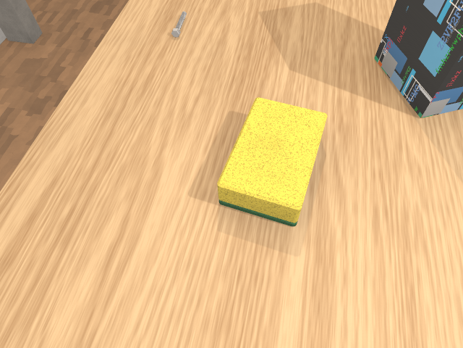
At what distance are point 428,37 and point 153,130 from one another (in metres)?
0.27

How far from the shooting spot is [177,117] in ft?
1.15

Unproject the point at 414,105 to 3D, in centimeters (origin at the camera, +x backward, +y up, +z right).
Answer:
(-34.8, 6.8, 18.3)

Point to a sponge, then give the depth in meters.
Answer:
[272,161], 0.280 meters

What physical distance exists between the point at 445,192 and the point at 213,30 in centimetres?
31.2

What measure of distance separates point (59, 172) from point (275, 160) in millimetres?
194

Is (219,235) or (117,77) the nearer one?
(219,235)

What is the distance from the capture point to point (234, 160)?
0.28 m

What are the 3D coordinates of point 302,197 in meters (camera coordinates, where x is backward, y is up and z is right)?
(-0.261, -0.018, 0.053)

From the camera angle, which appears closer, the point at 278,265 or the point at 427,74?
the point at 278,265

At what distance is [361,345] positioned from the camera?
0.763 feet

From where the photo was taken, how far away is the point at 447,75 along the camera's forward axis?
0.984 feet

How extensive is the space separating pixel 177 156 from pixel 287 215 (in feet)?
0.39

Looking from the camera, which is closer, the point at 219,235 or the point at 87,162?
the point at 219,235

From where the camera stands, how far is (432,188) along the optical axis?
300 mm

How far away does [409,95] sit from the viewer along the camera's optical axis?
353mm

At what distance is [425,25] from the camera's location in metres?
0.31

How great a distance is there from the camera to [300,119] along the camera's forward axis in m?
0.30
